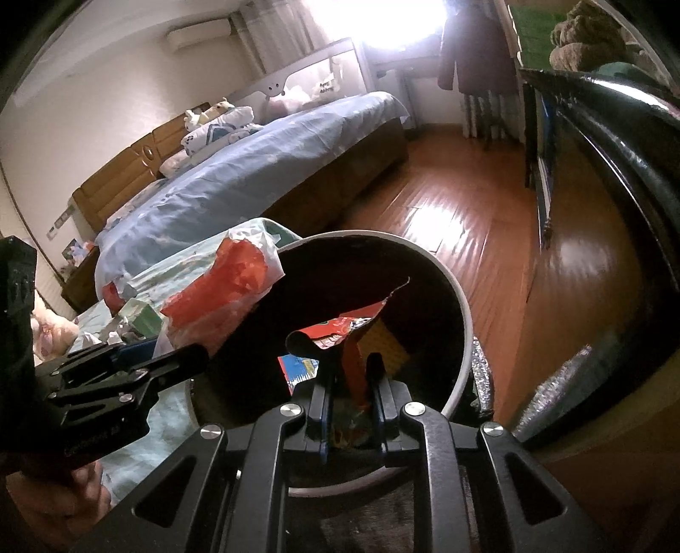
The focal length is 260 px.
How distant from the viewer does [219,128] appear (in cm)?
138.7

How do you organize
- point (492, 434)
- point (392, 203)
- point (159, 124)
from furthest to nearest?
point (159, 124)
point (392, 203)
point (492, 434)

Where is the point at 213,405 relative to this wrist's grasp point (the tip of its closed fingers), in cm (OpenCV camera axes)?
(-9.4, 4.7, 2.8)

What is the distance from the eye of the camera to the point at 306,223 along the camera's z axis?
1.05 meters

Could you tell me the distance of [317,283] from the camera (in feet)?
0.78

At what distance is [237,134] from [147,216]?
123.8 cm

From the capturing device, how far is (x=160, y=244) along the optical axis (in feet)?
1.85

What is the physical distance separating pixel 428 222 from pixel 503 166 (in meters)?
0.87

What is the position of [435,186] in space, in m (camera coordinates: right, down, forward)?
(0.508, -0.570, 1.289)

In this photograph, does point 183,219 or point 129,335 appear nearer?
point 129,335

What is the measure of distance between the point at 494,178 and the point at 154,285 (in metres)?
1.62

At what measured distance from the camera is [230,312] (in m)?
0.14

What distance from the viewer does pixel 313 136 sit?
91.6 cm

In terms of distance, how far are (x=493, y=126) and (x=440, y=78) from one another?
0.63 m

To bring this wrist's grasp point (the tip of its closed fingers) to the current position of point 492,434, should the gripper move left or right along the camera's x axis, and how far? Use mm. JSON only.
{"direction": "right", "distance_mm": 44}

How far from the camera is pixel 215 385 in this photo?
0.567 ft

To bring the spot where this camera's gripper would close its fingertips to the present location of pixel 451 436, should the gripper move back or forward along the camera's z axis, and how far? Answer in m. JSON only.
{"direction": "back", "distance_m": 0.067}

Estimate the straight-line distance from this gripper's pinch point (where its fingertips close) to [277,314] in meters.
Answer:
0.13

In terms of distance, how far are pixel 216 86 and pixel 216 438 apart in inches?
134.25

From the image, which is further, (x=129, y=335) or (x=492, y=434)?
(x=129, y=335)

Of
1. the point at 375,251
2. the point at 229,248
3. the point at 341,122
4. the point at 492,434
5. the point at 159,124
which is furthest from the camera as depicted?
the point at 159,124

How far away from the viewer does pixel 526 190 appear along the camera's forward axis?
3.550 ft

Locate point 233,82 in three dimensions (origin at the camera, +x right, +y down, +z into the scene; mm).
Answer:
(-1308, -2480, 2166)

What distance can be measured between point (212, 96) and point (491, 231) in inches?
120.86

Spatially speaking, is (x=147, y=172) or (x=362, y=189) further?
(x=147, y=172)

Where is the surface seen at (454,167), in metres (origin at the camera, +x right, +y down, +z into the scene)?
(0.709, -0.775, 1.417)

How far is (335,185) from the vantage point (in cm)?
112.0
